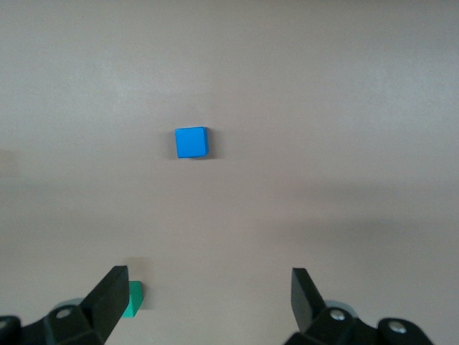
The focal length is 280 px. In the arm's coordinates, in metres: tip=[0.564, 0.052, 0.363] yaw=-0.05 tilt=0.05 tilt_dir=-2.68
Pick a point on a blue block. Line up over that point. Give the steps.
Blue block: at (191, 141)
Spot straight below the gripper: (231, 177)
Gap right in the image ≈ -0.066 m
Gap up in the image ≈ 0.072 m
Image right, in the arm's axes = (cos(yaw), sin(yaw)) = (cos(-0.05), sin(-0.05)) = (0.999, -0.050)
Image up, in the arm's axes = (-sin(yaw), cos(yaw)) = (0.050, 0.999)
Move = gap right × image right + gap up × image up = -0.066 × (0.999, -0.050) + 0.072 × (0.050, 0.999) = (-0.062, 0.075) m
New position = tip + move = (0.564, 0.052) + (-0.062, 0.075) = (0.502, 0.127) m
Length of the move = √((-0.062)² + 0.075²) = 0.097 m
Lined up to begin with (within 0.02 m)? 0.097 ≥ 0.02, so no
